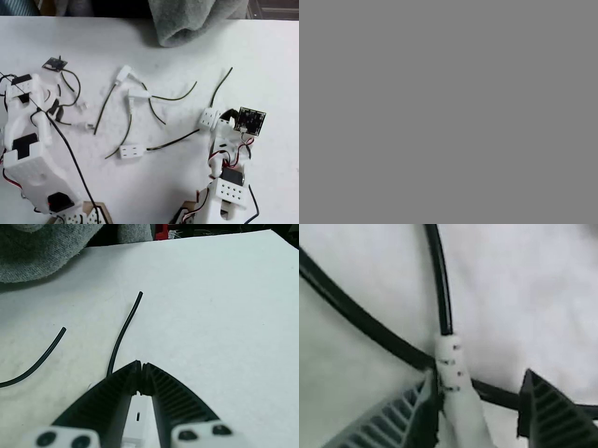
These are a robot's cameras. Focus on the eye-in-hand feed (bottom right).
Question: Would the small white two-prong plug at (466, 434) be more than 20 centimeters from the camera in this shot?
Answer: no

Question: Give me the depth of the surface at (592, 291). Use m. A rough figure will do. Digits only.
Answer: 0.12

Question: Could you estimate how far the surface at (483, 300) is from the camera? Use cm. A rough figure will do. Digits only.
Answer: 12

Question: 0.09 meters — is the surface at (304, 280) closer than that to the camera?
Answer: no

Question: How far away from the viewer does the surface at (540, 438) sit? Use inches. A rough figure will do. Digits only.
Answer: 4

